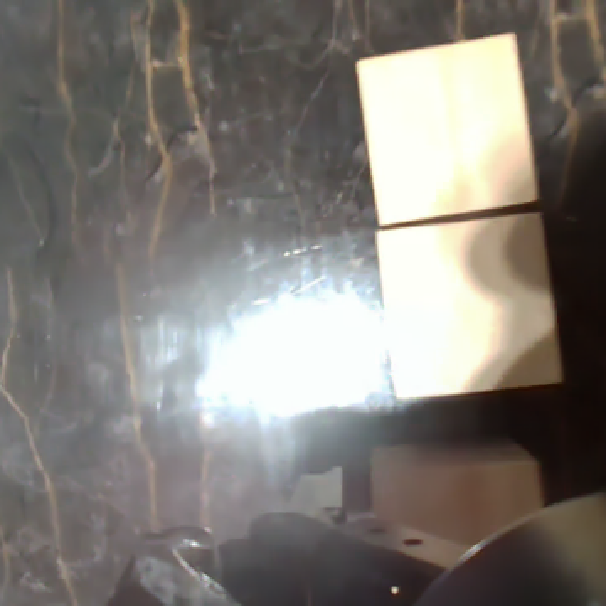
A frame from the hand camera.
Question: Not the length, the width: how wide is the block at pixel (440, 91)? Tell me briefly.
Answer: 1.8 inches or so.

